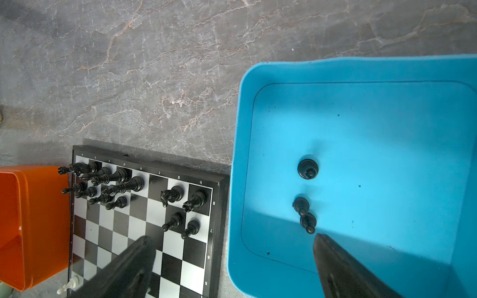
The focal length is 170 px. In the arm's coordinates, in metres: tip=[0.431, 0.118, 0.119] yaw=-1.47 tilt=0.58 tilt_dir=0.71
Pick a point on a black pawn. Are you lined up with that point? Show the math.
Black pawn: pixel (194, 225)
Spot straight below the gripper: (262, 195)
Gap right in the image ≈ -0.079 m
Gap up in the image ≈ -0.036 m
Image right, in the arm's axes = (cos(yaw), sin(yaw)) = (cos(-1.47), sin(-1.47)) = (0.101, -0.995)
Image up, in the arm's axes = (-sin(yaw), cos(yaw)) = (0.995, 0.101)
Move = gap right · image right + gap up · image up = -0.079 · (0.101, -0.995) + (-0.036) · (0.995, 0.101) = (-0.044, 0.075) m
New position = tip + move = (0.431, 0.118) + (-0.044, 0.075) = (0.387, 0.193) m
Distance to move = √((-0.044)² + 0.075²) = 0.087 m
Lined up (within 0.02 m)? 0.087 ≥ 0.02, so no
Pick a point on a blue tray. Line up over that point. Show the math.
Blue tray: pixel (380, 117)
Spot straight below the gripper: (262, 195)
Gap right in the image ≈ 0.108 m
Gap up in the image ≈ 0.076 m
Image right, in the arm's axes = (cos(yaw), sin(yaw)) = (cos(-1.47), sin(-1.47)) = (0.101, -0.995)
Image up, in the arm's axes = (-sin(yaw), cos(yaw)) = (0.995, 0.101)
Move = gap right · image right + gap up · image up = 0.108 · (0.101, -0.995) + 0.076 · (0.995, 0.101) = (0.087, -0.100) m
New position = tip + move = (0.431, 0.118) + (0.087, -0.100) = (0.518, 0.018) m
Distance to move = √(0.087² + (-0.100)²) = 0.133 m
Lined up before moving (within 0.02 m)? 0.133 ≥ 0.02, so no
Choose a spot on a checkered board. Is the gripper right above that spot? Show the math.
Checkered board: pixel (105, 231)
Spot straight below the gripper: (262, 195)
Gap right in the image ≈ -0.243 m
Gap up in the image ≈ -0.070 m
Image right, in the arm's axes = (cos(yaw), sin(yaw)) = (cos(-1.47), sin(-1.47)) = (0.101, -0.995)
Image up, in the arm's axes = (-sin(yaw), cos(yaw)) = (0.995, 0.101)
Move = gap right · image right + gap up · image up = -0.243 · (0.101, -0.995) + (-0.070) · (0.995, 0.101) = (-0.094, 0.235) m
New position = tip + move = (0.431, 0.118) + (-0.094, 0.235) = (0.337, 0.353) m
Distance to move = √((-0.094)² + 0.235²) = 0.253 m
Lined up (within 0.02 m)? 0.253 ≥ 0.02, so no
